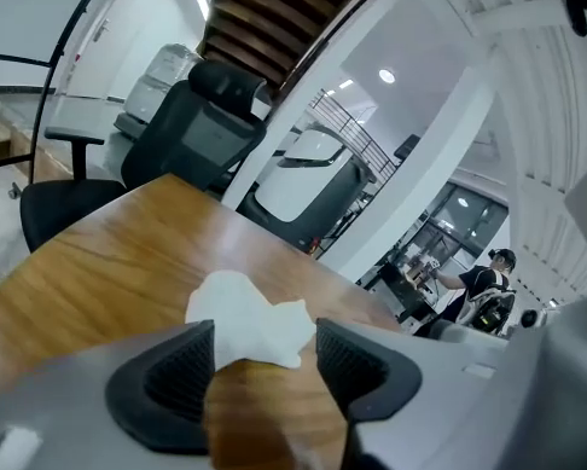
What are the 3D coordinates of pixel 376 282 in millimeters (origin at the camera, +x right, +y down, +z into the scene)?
(754, 421, 1589)

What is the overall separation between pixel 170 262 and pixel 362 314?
525 mm

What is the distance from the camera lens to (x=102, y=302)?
0.348 ft

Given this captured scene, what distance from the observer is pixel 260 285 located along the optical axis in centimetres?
30.3

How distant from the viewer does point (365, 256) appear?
1200mm

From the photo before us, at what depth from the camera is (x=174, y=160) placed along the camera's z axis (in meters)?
0.571

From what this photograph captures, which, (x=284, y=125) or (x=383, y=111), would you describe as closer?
(x=284, y=125)

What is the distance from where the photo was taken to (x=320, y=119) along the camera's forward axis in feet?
18.907

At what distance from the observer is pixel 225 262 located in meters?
0.287

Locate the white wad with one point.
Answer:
(248, 317)

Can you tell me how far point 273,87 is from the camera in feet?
6.810

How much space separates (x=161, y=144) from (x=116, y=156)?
1156mm

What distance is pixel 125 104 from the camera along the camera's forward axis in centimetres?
108.2

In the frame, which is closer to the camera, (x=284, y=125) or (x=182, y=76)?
(x=284, y=125)

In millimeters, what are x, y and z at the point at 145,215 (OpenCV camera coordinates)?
(-231, -31, 230)

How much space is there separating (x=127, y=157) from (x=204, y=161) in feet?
1.335

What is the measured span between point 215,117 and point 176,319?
691 mm
